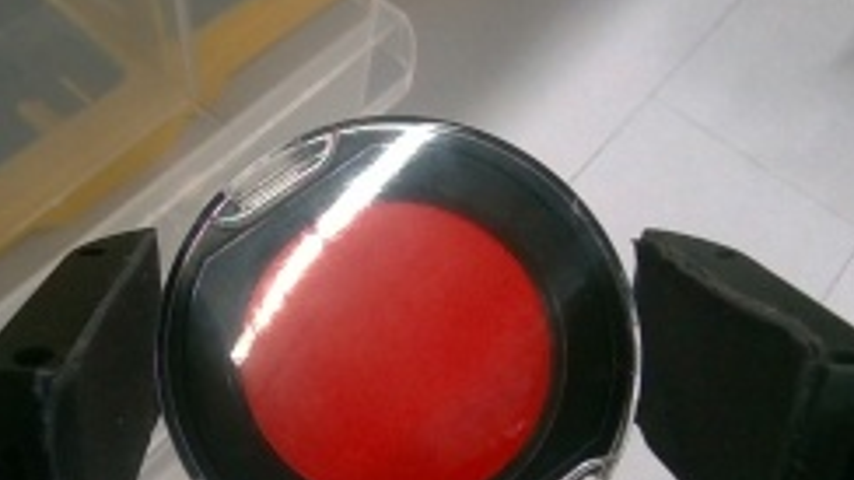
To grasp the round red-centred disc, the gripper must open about 0.04 meters.
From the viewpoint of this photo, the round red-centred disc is 0.09 meters away.
